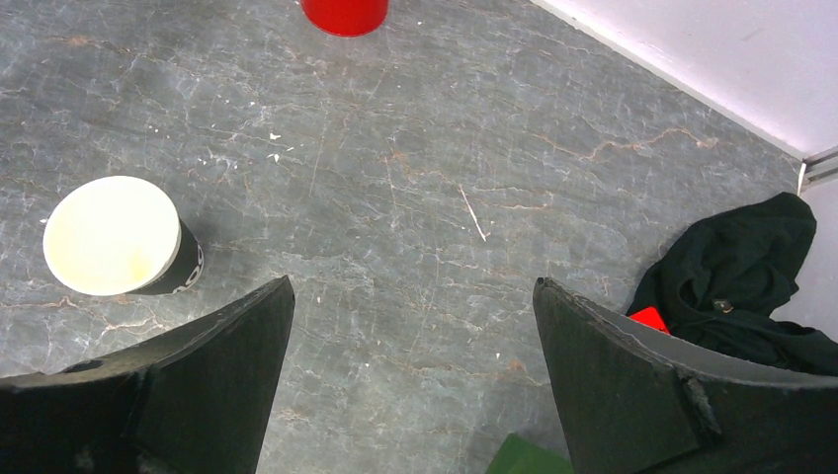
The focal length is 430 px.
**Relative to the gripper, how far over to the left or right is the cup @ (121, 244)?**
left by 21.3 centimetres

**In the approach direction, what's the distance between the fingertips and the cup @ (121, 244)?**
approximately 10.9 centimetres

